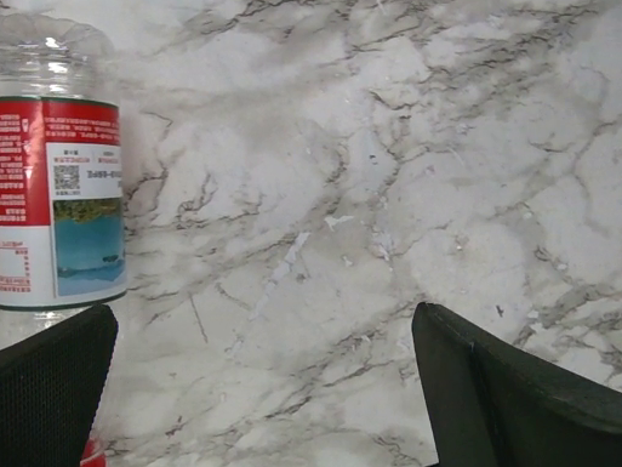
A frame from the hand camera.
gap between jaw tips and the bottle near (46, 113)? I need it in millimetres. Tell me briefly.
That's about 141 millimeters.
